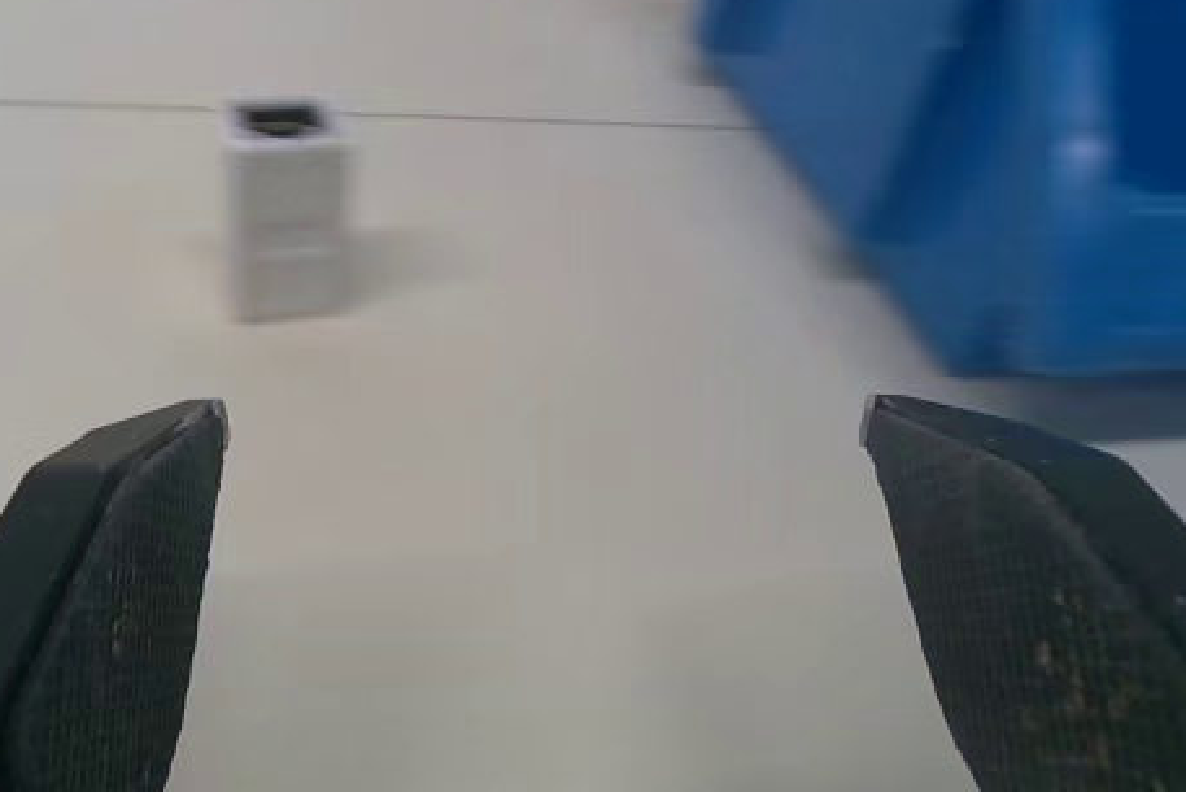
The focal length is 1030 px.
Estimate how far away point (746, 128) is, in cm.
26.7
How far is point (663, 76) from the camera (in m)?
0.284
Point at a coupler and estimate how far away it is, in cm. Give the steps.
Location: (284, 203)
Endpoints: (287, 99), (293, 317)
Size in the image = √((293 - 287)² + (317 - 99)²) = 218 px
Physical size ≈ 3.8 cm
Depth = focal length × physical size / size in the image = 1030 × 3.8 / 218 = 18.0 cm
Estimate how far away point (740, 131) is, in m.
0.266
